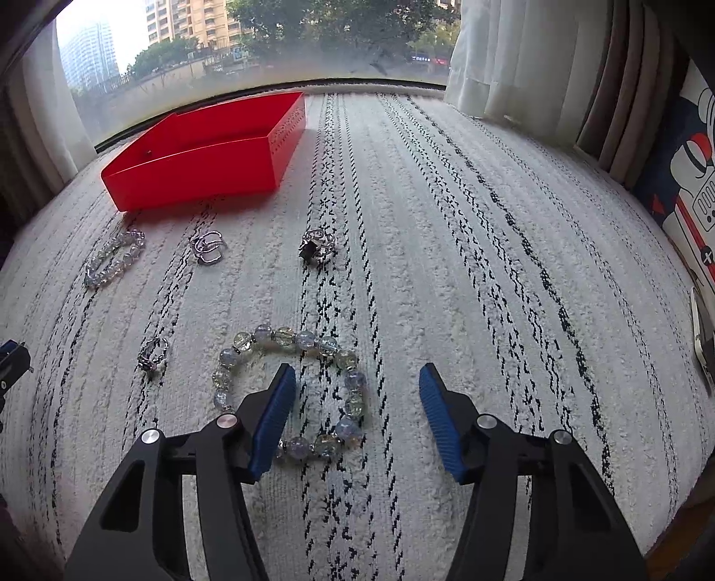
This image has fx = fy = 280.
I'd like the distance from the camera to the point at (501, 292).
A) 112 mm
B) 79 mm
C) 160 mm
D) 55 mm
C) 160 mm
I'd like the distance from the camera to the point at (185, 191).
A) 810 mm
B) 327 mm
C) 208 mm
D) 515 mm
C) 208 mm
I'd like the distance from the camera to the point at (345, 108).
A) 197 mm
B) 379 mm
B) 379 mm
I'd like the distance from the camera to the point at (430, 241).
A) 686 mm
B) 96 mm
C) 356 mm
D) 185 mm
D) 185 mm
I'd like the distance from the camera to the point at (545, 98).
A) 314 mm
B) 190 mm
A) 314 mm
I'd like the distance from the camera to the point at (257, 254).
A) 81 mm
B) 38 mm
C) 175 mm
C) 175 mm
